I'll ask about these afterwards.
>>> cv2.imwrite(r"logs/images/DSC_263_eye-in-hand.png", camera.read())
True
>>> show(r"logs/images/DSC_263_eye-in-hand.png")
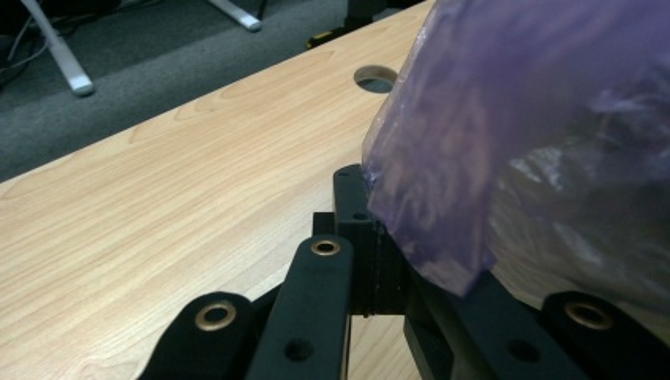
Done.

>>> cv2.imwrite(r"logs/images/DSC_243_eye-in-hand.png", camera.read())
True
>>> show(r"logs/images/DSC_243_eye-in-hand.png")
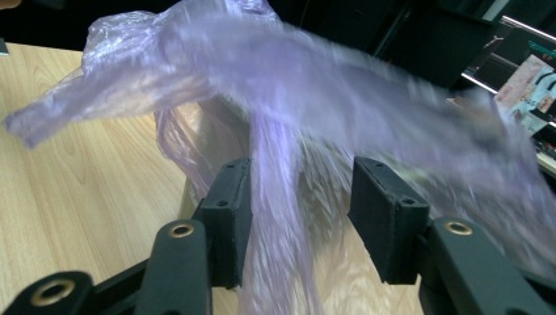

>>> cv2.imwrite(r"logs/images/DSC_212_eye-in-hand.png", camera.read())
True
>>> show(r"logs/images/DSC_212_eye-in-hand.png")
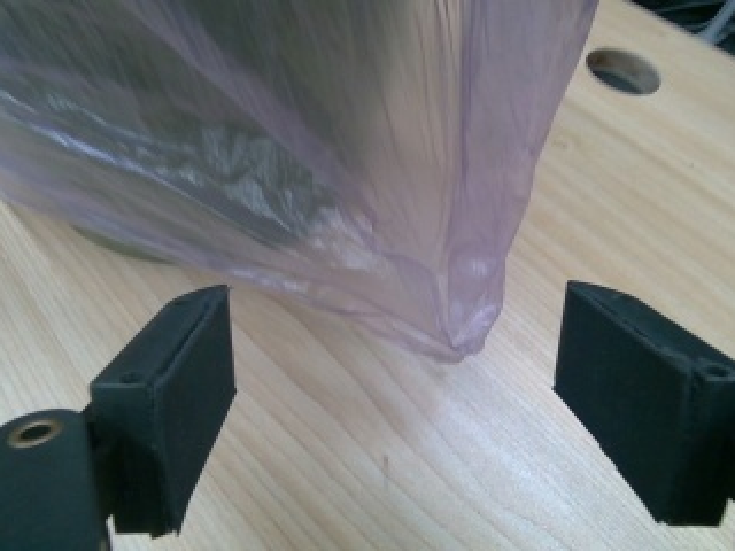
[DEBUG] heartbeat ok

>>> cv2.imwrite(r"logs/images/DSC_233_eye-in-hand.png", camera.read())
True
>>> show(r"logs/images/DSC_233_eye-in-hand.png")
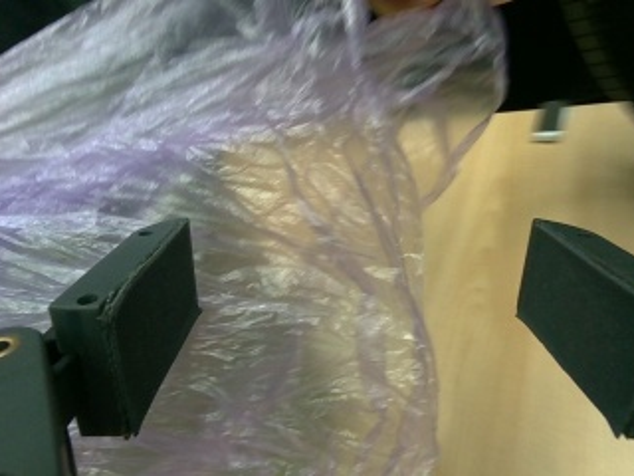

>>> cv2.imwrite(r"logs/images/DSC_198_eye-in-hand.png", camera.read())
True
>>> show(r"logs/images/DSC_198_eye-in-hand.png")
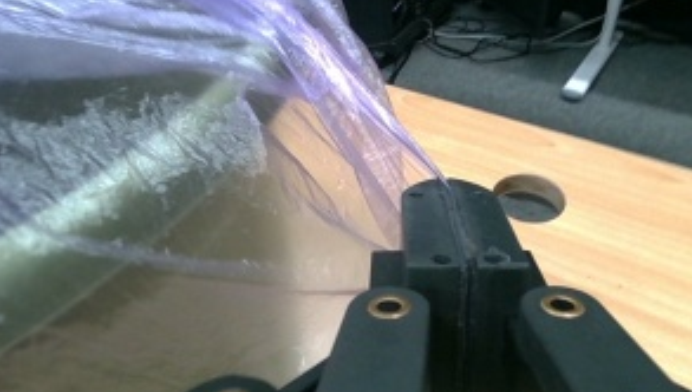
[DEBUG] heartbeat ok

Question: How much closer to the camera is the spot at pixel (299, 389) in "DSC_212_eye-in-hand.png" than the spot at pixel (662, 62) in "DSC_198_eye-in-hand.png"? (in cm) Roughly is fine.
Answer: 149 cm

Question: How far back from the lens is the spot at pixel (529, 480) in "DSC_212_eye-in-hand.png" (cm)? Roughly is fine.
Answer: about 18 cm

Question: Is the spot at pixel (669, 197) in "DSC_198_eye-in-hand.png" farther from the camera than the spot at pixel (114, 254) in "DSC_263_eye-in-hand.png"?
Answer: yes

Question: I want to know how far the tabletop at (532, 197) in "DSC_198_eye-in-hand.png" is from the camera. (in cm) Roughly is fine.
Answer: about 35 cm

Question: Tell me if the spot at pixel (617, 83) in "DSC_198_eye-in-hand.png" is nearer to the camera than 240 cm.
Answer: yes

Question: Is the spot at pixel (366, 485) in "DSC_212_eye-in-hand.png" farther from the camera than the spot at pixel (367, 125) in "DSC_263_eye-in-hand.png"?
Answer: no

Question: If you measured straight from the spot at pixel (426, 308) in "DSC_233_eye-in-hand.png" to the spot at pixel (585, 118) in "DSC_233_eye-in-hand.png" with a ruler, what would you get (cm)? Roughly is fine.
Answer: about 23 cm

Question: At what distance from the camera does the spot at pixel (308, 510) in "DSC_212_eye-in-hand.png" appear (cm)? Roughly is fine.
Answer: about 17 cm

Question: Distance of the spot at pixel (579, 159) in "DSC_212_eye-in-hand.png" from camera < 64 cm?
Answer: yes

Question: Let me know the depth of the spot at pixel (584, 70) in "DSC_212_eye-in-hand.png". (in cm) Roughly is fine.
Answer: about 33 cm

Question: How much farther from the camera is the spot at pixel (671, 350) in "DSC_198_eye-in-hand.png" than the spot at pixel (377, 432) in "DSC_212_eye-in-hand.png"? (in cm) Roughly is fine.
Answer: 7 cm

